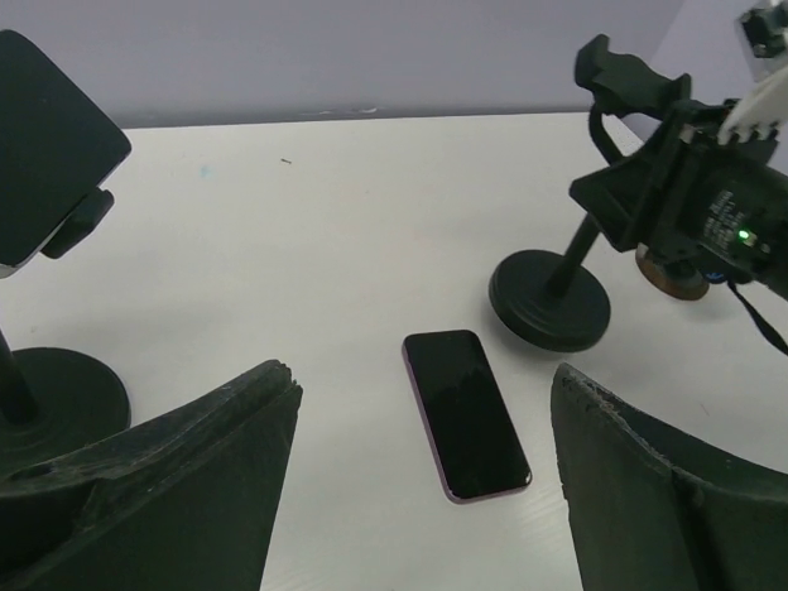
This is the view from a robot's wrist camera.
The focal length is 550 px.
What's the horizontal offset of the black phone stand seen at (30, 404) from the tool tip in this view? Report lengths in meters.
Maybe 0.243 m to the left.
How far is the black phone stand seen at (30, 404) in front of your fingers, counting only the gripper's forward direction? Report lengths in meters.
Around 0.078 m to go.
